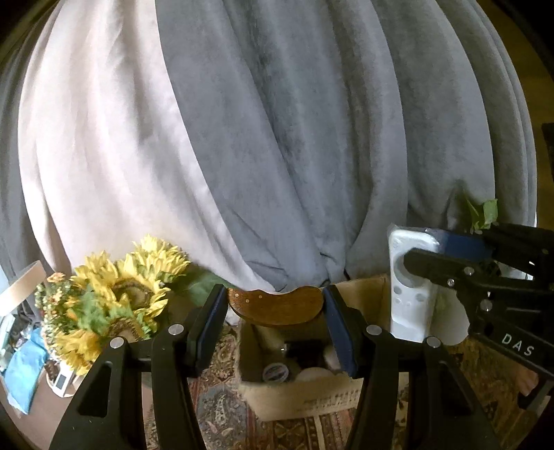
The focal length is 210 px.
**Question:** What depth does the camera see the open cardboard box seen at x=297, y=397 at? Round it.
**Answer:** 7 in.

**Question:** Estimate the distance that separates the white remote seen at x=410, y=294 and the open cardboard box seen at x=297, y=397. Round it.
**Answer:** 7 in.

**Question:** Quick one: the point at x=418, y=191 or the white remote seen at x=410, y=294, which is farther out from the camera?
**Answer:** The point at x=418, y=191.

